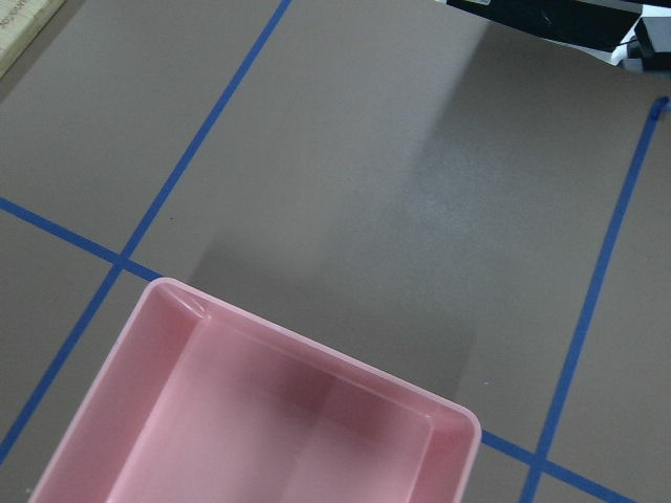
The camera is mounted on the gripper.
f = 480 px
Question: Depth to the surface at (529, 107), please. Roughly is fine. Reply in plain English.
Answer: The camera is 19 inches from the surface at (529, 107).

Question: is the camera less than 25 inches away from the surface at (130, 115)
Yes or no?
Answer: yes

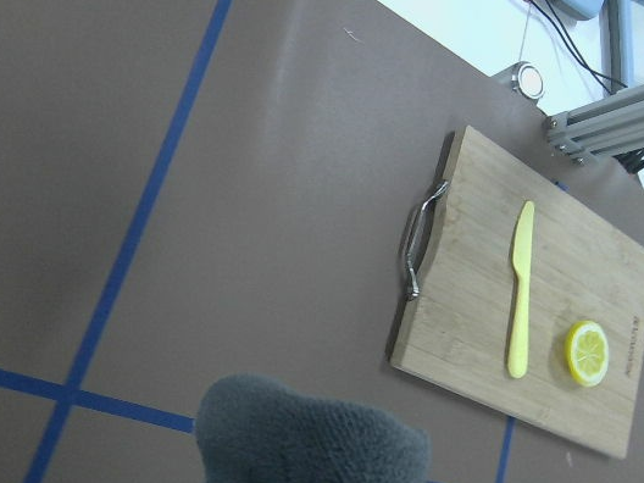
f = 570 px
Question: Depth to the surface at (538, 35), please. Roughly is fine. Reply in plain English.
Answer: The camera is 31 inches from the surface at (538, 35).

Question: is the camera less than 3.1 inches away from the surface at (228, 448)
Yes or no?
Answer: no

